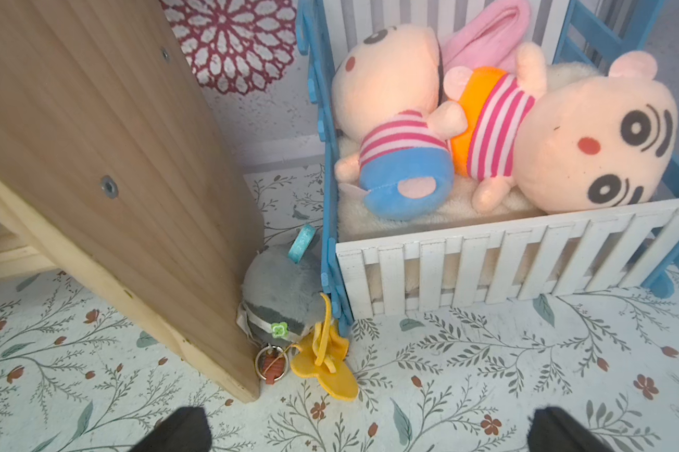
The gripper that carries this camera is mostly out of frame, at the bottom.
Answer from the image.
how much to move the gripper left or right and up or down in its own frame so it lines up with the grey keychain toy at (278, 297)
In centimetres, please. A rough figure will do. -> Left: 7 cm, down: 8 cm
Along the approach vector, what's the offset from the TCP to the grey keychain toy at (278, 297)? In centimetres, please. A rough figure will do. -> ~16 cm
